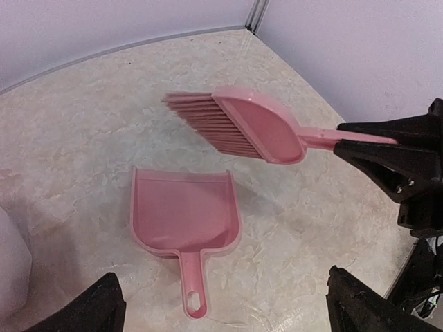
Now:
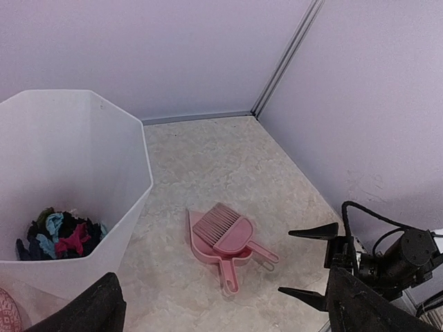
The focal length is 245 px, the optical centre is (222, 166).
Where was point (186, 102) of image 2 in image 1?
[145, 19]
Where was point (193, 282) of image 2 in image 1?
[141, 291]
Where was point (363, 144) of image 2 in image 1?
[405, 53]
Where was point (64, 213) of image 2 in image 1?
out of view
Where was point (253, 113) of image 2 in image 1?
[249, 28]
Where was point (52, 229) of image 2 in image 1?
out of view
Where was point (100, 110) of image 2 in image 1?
out of view
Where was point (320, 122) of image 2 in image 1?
[339, 27]
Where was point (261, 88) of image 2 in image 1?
out of view
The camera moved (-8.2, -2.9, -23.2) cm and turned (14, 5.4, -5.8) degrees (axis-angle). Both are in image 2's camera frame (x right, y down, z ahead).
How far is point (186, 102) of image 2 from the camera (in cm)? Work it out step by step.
Same point in image 1: (145, 19)
Lens distortion: too large to triangulate
Depth ≈ 76.3 cm
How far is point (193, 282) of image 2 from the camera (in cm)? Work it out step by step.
Same point in image 1: (141, 291)
Lens distortion: too large to triangulate
Depth ≈ 43.7 cm
